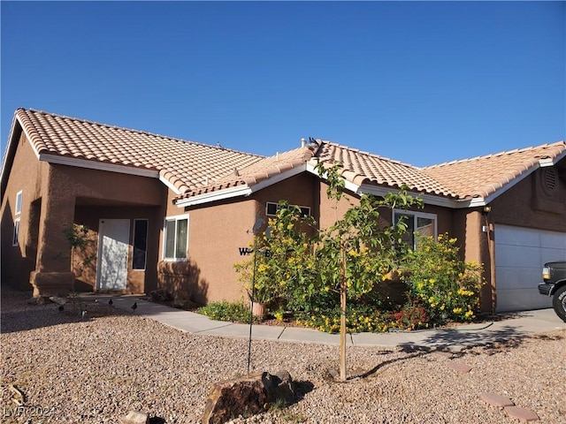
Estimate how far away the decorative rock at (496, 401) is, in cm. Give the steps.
Edges: (479, 396), (514, 404)
Physical size ≈ 39.5 cm
Size in the image = √((514 − 479)² + (404 − 396)²) = 36 px
Focal length ≈ 420 px
Depth = focal length × physical size ÷ size in the image = 420 × 39.5 ÷ 36 = 460.8 cm
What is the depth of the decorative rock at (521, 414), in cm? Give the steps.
Edges: (504, 408), (538, 418)
Physical size ≈ 37.6 cm
Size in the image = √((538 − 504)² + (418 − 408)²) = 35 px
Depth = focal length × physical size ÷ size in the image = 420 × 37.6 ÷ 35 = 451.2 cm
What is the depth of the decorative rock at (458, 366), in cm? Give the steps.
Edges: (448, 363), (470, 370)
Physical size ≈ 32.3 cm
Size in the image = √((470 − 448)² + (370 − 363)²) = 23 px
Depth = focal length × physical size ÷ size in the image = 420 × 32.3 ÷ 23 = 589.8 cm
